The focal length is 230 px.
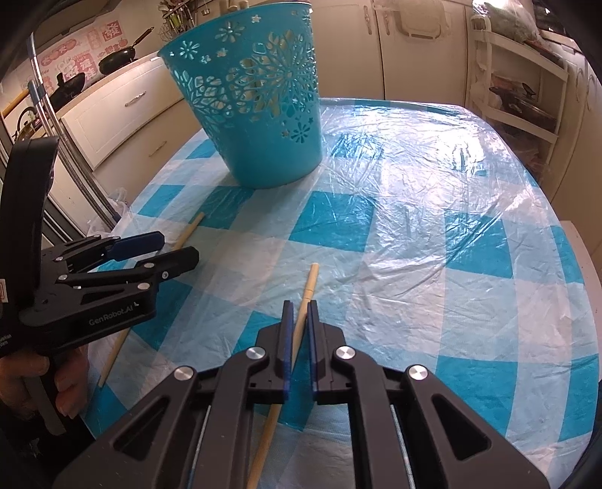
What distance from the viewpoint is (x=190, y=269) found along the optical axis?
0.516 ft

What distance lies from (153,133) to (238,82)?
1240 millimetres

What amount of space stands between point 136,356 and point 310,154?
0.232 meters

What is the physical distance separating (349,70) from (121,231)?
3.413ft

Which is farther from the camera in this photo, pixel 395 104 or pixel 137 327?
pixel 395 104

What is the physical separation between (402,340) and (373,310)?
0.082ft

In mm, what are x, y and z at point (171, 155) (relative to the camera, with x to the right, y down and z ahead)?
(-767, -566, 1132)

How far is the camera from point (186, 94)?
0.450 ft

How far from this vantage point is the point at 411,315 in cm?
11.9

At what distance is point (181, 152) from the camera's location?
32.6cm

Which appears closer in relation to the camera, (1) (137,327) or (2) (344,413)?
(2) (344,413)

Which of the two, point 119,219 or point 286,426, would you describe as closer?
point 286,426

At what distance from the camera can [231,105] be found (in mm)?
140

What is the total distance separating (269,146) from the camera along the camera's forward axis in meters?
0.177

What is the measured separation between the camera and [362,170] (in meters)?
0.203

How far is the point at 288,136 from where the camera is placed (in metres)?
0.174

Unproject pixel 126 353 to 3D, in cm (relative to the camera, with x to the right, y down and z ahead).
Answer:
(-14.5, 8.5, 13.8)
